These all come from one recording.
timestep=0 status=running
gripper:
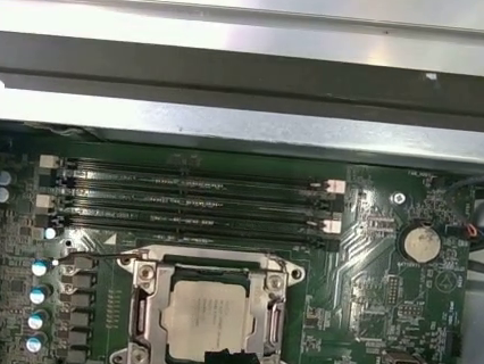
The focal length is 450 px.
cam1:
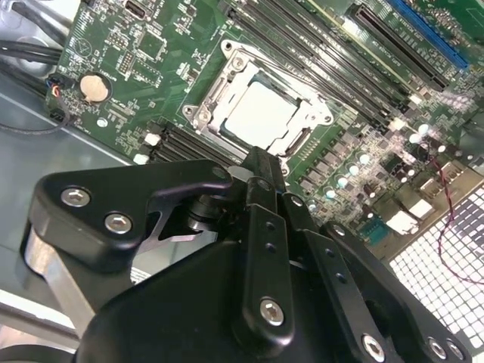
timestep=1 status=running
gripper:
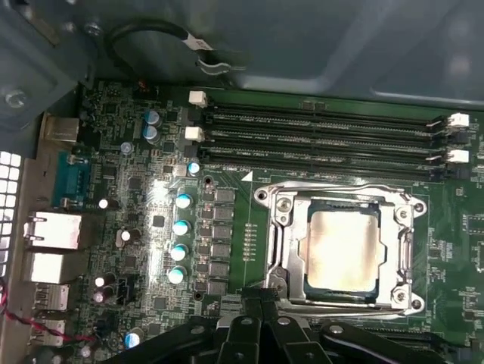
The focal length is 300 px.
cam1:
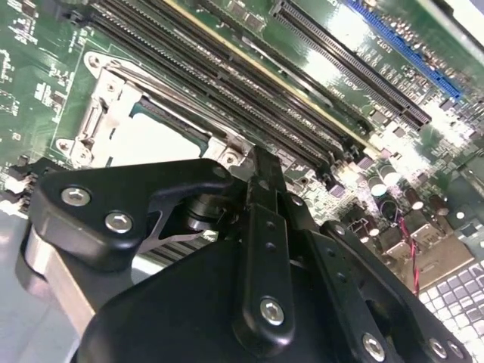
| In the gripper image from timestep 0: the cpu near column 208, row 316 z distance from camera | 10 in |
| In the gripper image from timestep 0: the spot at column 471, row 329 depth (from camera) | 11 in |
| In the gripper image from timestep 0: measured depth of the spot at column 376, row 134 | 4 in |
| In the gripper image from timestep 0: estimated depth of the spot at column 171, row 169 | 10 in |
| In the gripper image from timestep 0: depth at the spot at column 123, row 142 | 10 in |
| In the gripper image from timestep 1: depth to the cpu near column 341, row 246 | 7 in |
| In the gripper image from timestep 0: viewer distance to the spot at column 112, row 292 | 10 in |
